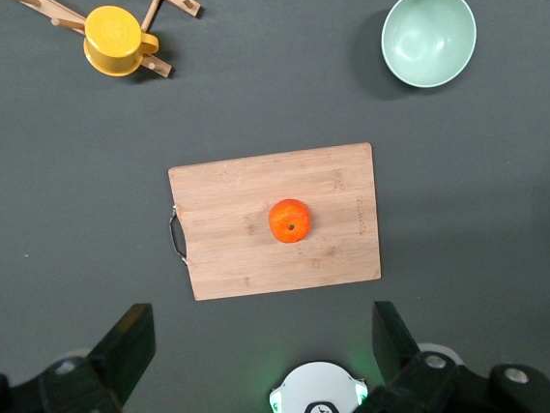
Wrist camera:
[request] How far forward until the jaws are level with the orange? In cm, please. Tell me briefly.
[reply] It's 40.4 centimeters.
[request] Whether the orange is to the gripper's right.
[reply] Yes.
